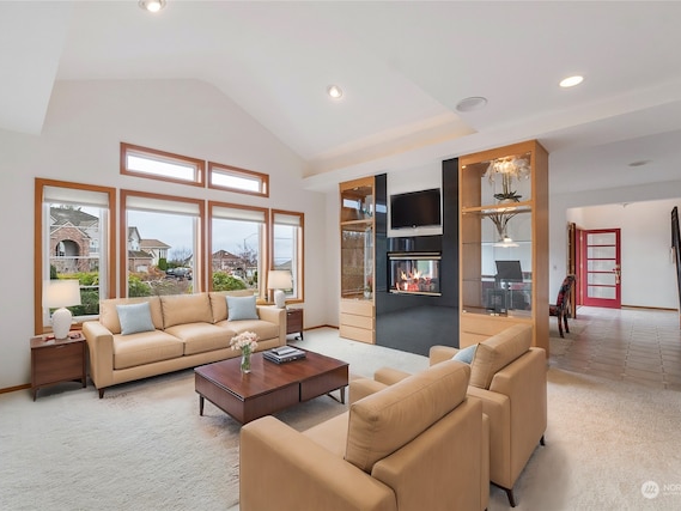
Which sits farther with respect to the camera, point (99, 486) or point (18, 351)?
point (18, 351)

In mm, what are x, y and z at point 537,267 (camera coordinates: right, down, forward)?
(2227, 134, 3737)

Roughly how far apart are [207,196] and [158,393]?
2.77 metres

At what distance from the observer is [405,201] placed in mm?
4906

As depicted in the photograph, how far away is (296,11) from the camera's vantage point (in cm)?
331

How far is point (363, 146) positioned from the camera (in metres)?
5.42

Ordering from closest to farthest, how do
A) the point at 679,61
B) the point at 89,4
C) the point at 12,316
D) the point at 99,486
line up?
the point at 99,486
the point at 679,61
the point at 89,4
the point at 12,316

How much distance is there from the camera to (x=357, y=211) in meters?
5.70

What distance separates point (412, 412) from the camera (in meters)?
1.24

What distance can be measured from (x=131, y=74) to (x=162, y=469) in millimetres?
4299

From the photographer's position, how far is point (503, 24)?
2159mm

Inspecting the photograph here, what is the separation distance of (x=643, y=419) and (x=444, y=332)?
2.07 m

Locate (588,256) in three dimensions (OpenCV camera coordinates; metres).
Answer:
(6.93, 0.03, 9.24)

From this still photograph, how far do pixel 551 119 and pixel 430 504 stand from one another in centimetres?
363

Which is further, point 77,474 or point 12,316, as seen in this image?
point 12,316

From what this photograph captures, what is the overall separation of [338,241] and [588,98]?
4.13 m

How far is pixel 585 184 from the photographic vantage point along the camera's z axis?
6443 millimetres

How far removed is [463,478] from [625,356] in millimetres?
4419

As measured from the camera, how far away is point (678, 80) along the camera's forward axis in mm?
2661

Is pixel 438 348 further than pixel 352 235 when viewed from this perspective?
No

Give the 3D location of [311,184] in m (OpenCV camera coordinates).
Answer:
(-0.50, -1.27, 6.03)

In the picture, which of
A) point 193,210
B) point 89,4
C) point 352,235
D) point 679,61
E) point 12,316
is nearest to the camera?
point 679,61

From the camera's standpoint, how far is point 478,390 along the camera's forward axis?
1.84m
